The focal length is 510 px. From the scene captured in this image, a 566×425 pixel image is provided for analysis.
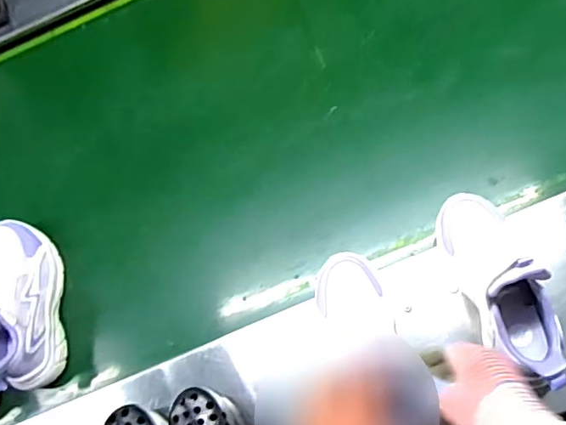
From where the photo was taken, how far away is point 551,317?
1.603 feet

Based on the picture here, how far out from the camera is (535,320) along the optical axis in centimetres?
52.8

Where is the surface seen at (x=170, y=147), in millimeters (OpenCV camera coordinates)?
(-152, -87, 735)

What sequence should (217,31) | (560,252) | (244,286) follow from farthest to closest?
(217,31) → (244,286) → (560,252)

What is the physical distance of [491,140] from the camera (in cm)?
66.2

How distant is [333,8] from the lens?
80.6cm

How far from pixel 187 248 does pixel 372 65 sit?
0.364 m

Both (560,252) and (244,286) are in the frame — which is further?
(244,286)

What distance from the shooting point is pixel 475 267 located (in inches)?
23.07

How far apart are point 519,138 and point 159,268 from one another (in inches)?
20.38

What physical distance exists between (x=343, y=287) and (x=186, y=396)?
212 millimetres

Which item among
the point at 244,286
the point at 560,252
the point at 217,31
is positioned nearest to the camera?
the point at 560,252

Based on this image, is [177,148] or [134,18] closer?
[177,148]

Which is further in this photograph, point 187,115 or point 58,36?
point 58,36

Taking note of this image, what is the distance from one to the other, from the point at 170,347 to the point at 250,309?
12.0 cm

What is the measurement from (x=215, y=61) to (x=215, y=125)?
110 millimetres

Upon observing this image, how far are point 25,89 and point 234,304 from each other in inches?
18.72

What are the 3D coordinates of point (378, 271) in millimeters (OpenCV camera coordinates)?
(115, 70, 590)

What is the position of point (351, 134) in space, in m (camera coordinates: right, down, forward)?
(0.098, -0.107, 0.716)

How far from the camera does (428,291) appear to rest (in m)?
0.599

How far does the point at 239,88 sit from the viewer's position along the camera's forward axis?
760 mm

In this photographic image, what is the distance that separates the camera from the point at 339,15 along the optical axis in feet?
2.622

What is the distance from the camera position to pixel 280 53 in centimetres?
78.2
